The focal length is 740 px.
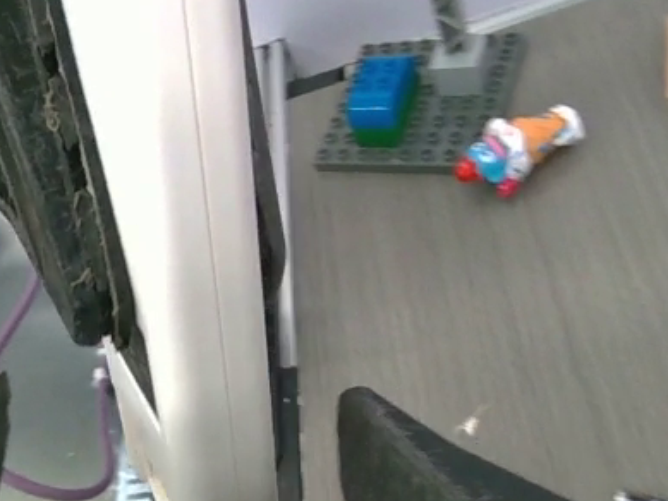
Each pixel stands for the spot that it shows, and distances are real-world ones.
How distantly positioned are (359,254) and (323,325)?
0.191 ft

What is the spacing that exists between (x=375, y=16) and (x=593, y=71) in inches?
8.31

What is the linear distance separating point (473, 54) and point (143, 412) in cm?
49.6

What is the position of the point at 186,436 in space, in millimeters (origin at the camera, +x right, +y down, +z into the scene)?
(-20, 25, 97)

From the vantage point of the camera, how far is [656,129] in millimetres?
520

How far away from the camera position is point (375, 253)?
0.53 m

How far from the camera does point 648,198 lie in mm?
490

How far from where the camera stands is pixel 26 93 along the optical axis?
8.9 centimetres

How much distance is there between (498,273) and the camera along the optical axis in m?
0.49

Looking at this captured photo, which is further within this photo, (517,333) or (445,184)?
(445,184)

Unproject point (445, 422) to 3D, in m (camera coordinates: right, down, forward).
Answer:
(0.062, 0.100, 0.440)

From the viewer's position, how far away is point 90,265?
95mm

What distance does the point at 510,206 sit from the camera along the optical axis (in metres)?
0.52

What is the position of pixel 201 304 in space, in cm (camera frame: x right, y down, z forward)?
(-1.6, 0.7, 8.9)

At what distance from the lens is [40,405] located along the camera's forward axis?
535mm

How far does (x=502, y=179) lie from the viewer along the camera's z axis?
510 mm

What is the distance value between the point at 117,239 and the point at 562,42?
21.77 inches

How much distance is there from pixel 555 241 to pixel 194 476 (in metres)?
0.42

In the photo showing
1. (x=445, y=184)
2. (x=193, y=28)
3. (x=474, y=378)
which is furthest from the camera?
(x=445, y=184)

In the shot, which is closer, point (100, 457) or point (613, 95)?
point (100, 457)

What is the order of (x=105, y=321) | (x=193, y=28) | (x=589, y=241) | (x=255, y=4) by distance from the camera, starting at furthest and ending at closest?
(x=255, y=4) → (x=589, y=241) → (x=105, y=321) → (x=193, y=28)

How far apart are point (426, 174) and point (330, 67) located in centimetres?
22.3

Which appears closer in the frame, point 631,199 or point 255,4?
point 631,199
